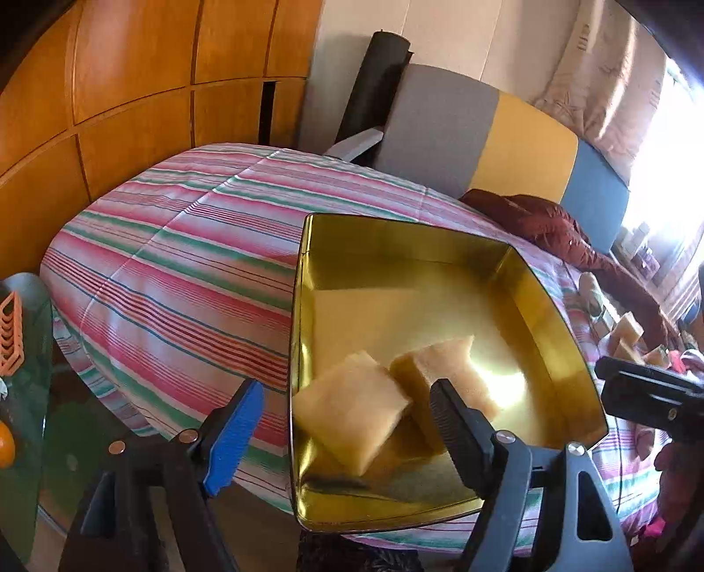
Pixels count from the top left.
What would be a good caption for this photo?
Robot gripper at a gold tray on a striped bedspread.
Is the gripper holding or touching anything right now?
The gripper doesn't appear to be holding anything, though its black fingers overlap the tray in the view.
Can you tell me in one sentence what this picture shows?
A shiny gold tray with two pale, chunky pieces in it rests on a striped, cloth-covered surface, with black gripper parts in the foreground and wood panelling and a curtain behind.
Depth of the surface at (423, 435) from the viewer? Round it.
about 18 centimeters
Depth of the gold tray near (568, 334) from the viewer? Round it.
about 21 centimeters
I need the depth offset of the surface at (143, 208) relative to the striped bedspread near (176, 264), please. Round it.
about 6 centimeters
Would you say the surface at (255, 252) or the surface at (197, 469) is farther from the camera?
the surface at (255, 252)
